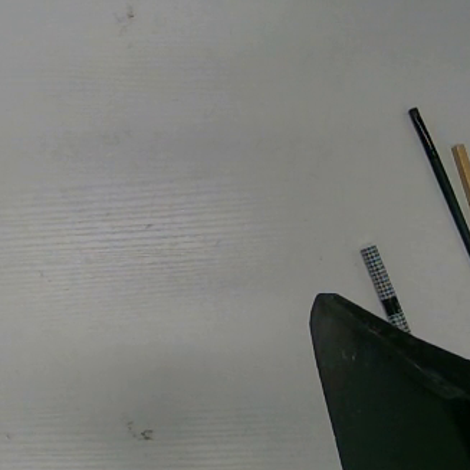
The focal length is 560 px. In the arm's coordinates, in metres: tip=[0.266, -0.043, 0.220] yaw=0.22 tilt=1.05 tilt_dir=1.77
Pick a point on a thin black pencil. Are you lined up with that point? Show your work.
Thin black pencil: at (413, 114)
Spot straight below the gripper: (142, 320)
Offset right in the picture: about 0.178 m
Offset up in the picture: about 0.137 m
Picture right, in the arm's axes = (cos(yaw), sin(yaw)) = (cos(0.22), sin(0.22)) = (0.976, 0.218)
Picture up, in the arm's axes = (-sin(yaw), cos(yaw)) = (-0.218, 0.976)
Move = offset right * picture right + offset up * picture up = 0.178 * (0.976, 0.218) + 0.137 * (-0.218, 0.976) = (0.144, 0.173) m
Goal = tip + move = (0.266, -0.043) + (0.144, 0.173) = (0.410, 0.130) m
Length of the move = sqrt(0.144^2 + 0.173^2) = 0.225 m
Lined up (within 0.02 m)? 0.225 >= 0.02, so no
